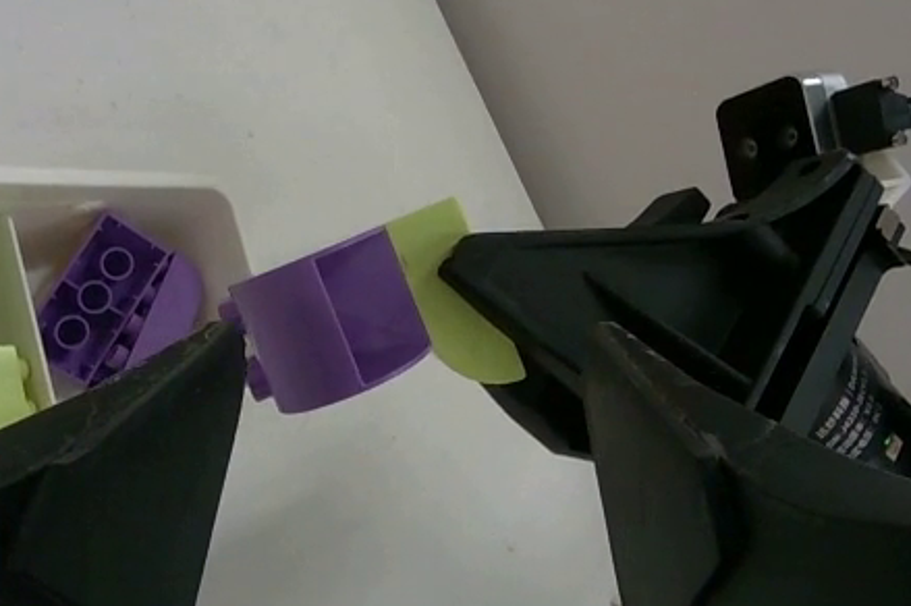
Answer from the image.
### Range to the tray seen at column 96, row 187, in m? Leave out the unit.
0.308

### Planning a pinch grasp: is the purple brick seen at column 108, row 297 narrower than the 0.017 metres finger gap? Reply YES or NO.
NO.

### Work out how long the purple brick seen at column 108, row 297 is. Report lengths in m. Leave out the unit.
0.061

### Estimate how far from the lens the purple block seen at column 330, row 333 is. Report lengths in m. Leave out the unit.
0.174

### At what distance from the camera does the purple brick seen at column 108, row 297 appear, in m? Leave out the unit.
0.327

